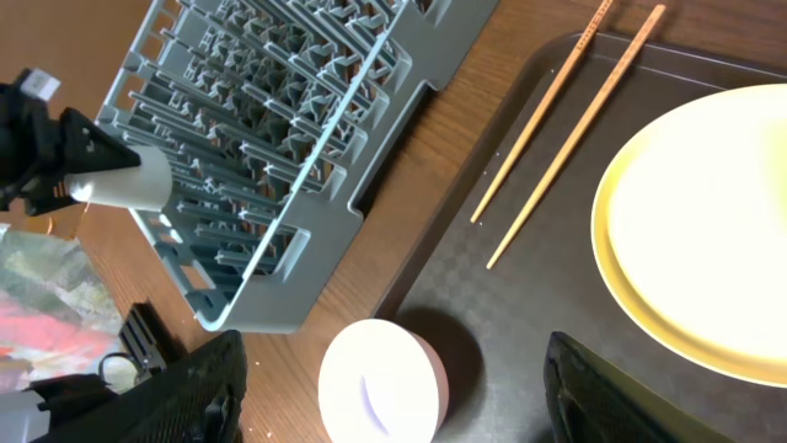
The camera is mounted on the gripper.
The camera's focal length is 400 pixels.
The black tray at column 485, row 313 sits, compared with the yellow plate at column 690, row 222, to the left in the photo.
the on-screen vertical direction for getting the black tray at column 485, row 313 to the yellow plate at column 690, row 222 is up
